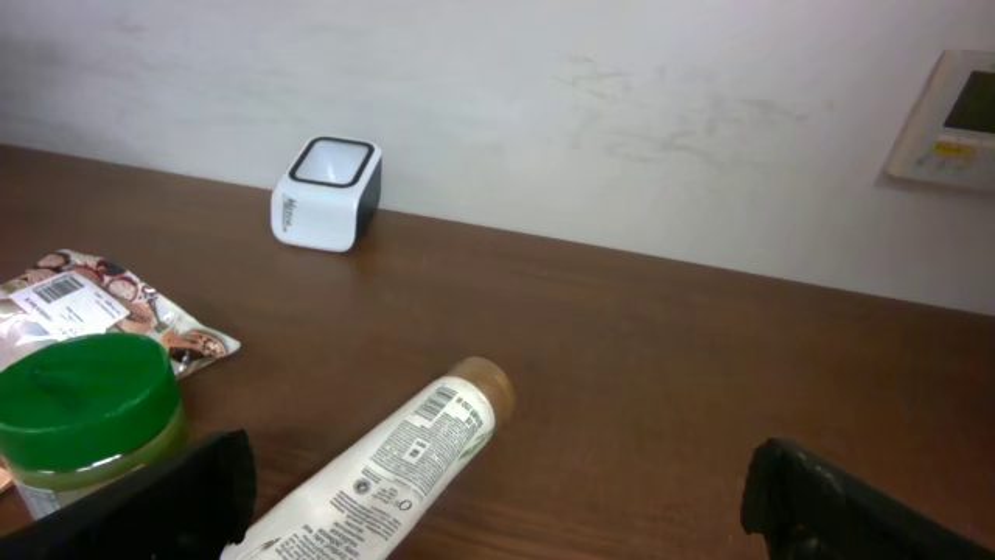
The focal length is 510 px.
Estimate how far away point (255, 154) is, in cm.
64.5
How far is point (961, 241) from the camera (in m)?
0.56
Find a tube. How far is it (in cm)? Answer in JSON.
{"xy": [350, 512], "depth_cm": 23.3}
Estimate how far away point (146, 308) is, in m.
0.36
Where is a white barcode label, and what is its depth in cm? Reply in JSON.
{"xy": [67, 304], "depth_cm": 33.1}
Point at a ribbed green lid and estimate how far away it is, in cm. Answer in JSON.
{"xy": [90, 391], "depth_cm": 21.7}
